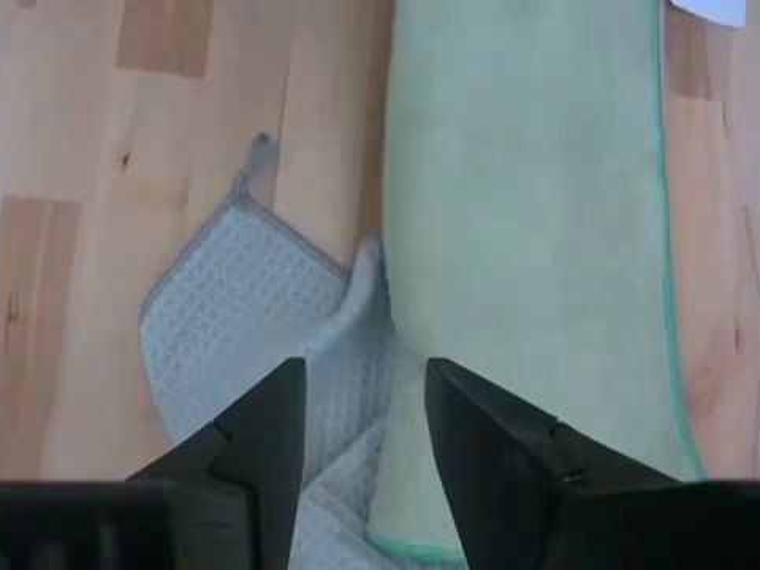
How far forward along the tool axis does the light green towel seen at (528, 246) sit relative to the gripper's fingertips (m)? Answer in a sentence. Projected onto the approach axis, the distance from the fingertips to the light green towel seen at (528, 246) comes to 0.172 metres.
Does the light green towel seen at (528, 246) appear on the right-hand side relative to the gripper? Yes.
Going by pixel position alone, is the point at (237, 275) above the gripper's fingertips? Yes.
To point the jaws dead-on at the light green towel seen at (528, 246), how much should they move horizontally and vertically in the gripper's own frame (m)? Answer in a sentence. Aligning the claw with the light green towel seen at (528, 246) in the end effector's frame takes 0.102 metres right and 0.021 metres down.
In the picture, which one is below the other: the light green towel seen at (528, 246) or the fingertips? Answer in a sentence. In the picture, the fingertips are below the light green towel seen at (528, 246).
